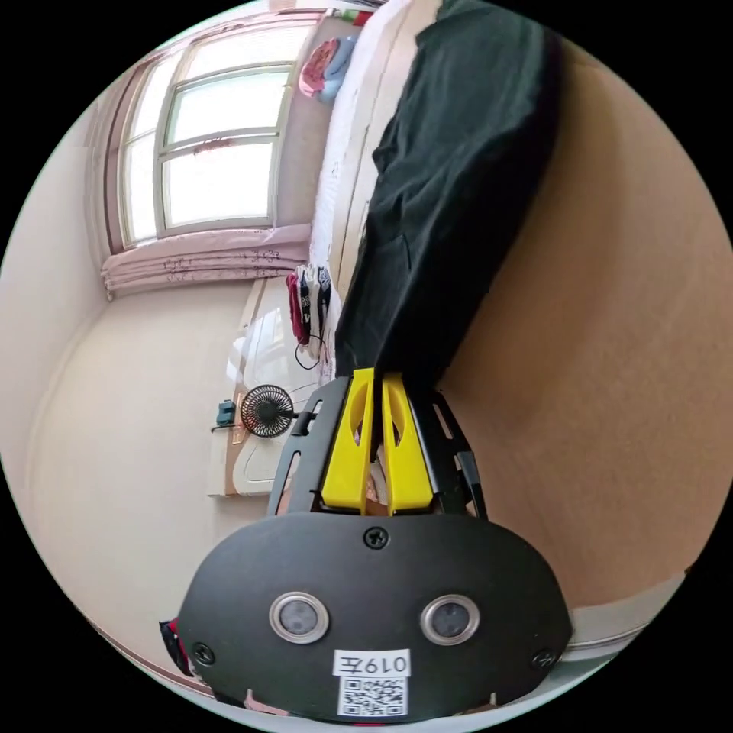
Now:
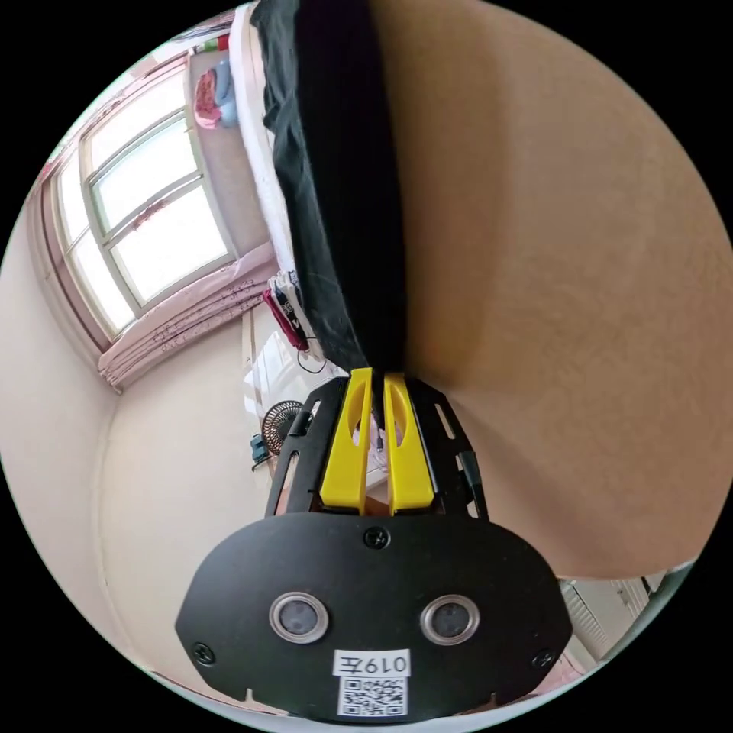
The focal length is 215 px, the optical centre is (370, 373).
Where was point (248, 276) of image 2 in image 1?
[276, 247]
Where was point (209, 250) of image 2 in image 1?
[251, 206]
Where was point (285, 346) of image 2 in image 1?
[285, 329]
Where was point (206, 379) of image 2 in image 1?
[198, 326]
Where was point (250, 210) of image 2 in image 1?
[306, 188]
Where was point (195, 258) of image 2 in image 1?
[235, 207]
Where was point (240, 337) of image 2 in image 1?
[245, 301]
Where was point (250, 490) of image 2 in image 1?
[205, 449]
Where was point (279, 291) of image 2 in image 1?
[304, 283]
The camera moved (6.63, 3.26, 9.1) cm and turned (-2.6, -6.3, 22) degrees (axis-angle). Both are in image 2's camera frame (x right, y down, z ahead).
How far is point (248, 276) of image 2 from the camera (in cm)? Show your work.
Same point in image 1: (276, 247)
Lens distortion: too large to triangulate
Estimated depth ≈ 222.6 cm
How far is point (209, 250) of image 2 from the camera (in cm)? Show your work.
Same point in image 1: (251, 206)
Lens distortion: too large to triangulate
Estimated depth ≈ 210.7 cm
